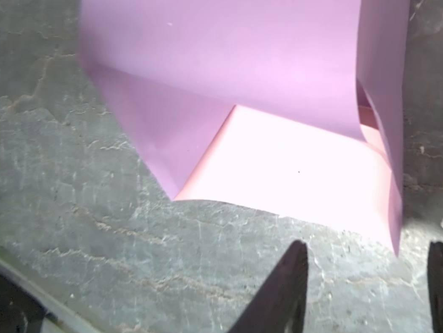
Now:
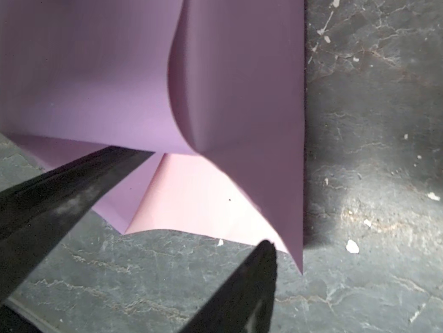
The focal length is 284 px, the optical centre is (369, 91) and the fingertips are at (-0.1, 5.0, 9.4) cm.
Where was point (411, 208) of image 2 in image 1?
out of view
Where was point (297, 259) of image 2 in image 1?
[394, 235]
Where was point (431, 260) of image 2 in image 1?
out of view
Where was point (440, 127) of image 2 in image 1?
out of view
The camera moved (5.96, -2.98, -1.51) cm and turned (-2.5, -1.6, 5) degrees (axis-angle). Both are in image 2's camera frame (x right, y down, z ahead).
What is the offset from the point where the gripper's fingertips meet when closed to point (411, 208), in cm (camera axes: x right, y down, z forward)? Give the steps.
Same point in image 1: out of view, so can't triangulate
Depth by eye ≈ 15.0 cm
Right of the camera ≈ 2.3 cm
Down from the camera ≈ 5.8 cm
Offset = (right, down, depth) - fingertips = (2.3, 5.8, 15.0) - (-0.1, 5.0, 9.4) = (2.4, 0.8, 5.6) cm
Between the fingers? no
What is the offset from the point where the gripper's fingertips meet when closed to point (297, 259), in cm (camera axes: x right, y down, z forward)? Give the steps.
Same point in image 1: (394, 235)
Lens distortion: small
Without the rotation = (394, 235) rotated by (2.5, 1.6, -5) degrees = (413, 217)
Parallax in x = 413 - 297 = 116 px
Pixels from centre = 413 - 369 = 44 px
Depth = (focal length * move right - pixels from centre * move ahead) / parallax = (284 * 5.96 - 44 * (-1.51)) / 116 = (1692.64 - (-66.44)) / 116 = 1759.08 / 116 = 15.2 cm
Right of the camera ≈ -3.8 cm
Down from the camera ≈ 8.4 cm
Offset = (right, down, depth) - fingertips = (-3.8, 8.4, 15.2) - (-0.1, 5.0, 9.4) = (-3.7, 3.4, 5.8) cm
Between the fingers? no
